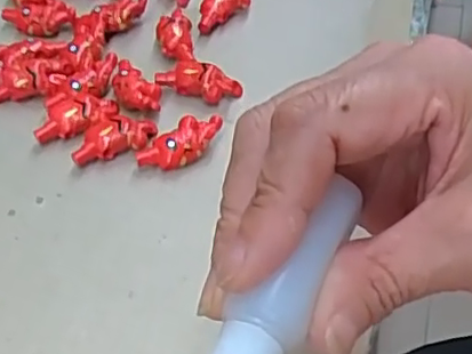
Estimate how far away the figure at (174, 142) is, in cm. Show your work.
Opposite edges: (144, 167), (215, 114)
Physical size ≈ 4.1 cm
Size in pixels = √((215 − 144)² + (167 − 114)²) = 89 px
Focal length ≈ 690 px
Depth = focal length × physical size ÷ size in pixels = 690 × 4.1 ÷ 89 = 31.8 cm
